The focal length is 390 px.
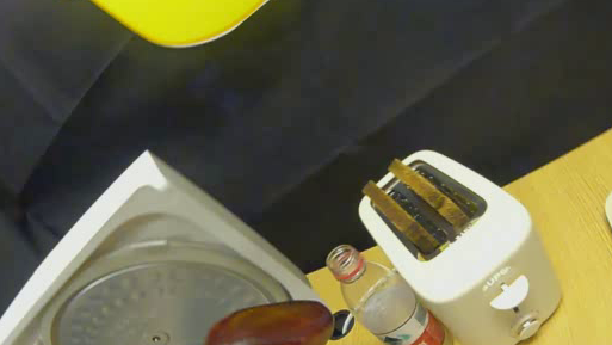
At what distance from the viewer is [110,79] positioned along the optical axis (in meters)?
0.536

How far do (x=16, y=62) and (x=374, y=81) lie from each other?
60.2 cm

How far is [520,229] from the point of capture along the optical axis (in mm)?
283

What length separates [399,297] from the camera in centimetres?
32.5

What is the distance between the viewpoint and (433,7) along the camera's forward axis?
473 millimetres

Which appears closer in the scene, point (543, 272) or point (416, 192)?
point (543, 272)

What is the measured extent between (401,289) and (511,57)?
0.421 m

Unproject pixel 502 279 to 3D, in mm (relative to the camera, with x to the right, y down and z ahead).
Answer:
(169, 92, 278)

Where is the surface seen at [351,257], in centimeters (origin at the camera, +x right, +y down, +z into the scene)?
(4.2, 8.4, 33.5)

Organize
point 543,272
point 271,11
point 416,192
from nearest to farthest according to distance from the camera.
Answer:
point 543,272 → point 416,192 → point 271,11

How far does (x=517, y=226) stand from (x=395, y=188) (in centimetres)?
14.8

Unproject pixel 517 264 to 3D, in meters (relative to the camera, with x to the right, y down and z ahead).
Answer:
(0.181, 0.078, 0.278)

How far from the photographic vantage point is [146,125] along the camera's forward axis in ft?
1.891

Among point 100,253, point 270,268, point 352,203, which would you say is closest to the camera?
point 100,253

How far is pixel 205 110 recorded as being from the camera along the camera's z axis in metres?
0.565

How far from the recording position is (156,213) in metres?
0.195

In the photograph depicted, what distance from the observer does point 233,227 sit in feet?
0.702

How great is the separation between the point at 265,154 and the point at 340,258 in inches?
11.97

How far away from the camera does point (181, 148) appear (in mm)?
597

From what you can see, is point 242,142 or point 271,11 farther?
point 242,142

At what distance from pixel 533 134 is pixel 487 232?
35.0 cm

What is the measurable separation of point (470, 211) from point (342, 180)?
30.6 cm

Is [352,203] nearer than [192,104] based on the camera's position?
No
